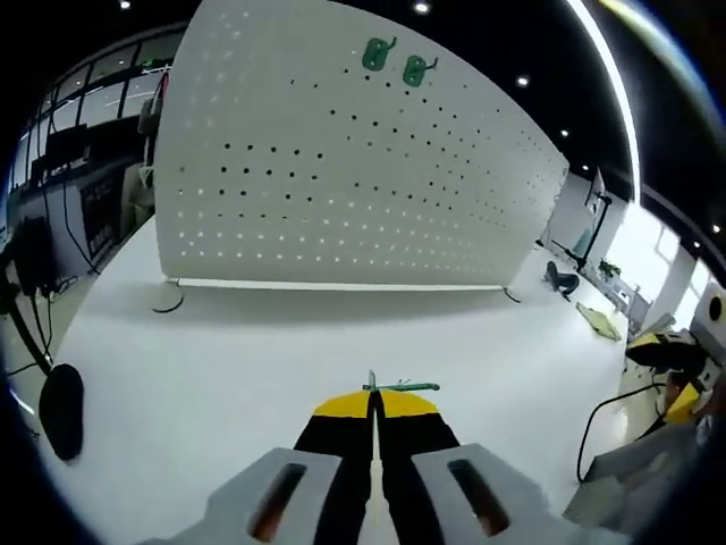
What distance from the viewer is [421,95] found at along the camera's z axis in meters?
0.222

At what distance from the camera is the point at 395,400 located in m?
0.090

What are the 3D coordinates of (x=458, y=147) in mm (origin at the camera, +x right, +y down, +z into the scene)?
(125, -182, 280)

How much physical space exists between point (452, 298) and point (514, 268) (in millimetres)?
231

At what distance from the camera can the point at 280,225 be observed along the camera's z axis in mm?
264

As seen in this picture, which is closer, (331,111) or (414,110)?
(331,111)

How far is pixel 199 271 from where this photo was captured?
251 millimetres

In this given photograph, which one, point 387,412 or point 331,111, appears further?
point 331,111

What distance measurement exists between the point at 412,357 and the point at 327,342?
0.103 m

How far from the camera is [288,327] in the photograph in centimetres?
26.0

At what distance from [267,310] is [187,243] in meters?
0.132

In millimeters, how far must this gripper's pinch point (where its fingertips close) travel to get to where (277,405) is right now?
110

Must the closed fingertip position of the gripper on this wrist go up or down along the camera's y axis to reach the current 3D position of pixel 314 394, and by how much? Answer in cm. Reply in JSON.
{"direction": "down", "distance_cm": 5.6}

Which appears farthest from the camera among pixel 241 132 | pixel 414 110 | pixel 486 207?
pixel 486 207

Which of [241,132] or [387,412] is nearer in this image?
[387,412]

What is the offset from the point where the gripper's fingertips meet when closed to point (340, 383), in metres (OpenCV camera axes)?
(-0.025, 0.052, 0.093)

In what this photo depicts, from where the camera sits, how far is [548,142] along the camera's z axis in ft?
1.060

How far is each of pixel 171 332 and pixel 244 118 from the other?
0.236m

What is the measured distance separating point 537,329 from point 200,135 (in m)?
0.644

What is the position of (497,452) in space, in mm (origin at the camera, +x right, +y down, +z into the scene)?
(134, 181, 174)

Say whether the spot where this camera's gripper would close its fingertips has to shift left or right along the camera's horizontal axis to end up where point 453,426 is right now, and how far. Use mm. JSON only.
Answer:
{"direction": "right", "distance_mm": 88}

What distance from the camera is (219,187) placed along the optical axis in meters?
0.209

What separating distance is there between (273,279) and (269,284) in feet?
0.052

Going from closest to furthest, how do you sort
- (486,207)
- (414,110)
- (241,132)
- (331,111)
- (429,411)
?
(429,411), (241,132), (331,111), (414,110), (486,207)

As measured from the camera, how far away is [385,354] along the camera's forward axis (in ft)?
0.874

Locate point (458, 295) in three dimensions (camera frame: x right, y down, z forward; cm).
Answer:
(17.4, 3.4, 44.2)

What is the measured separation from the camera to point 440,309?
1.252 feet
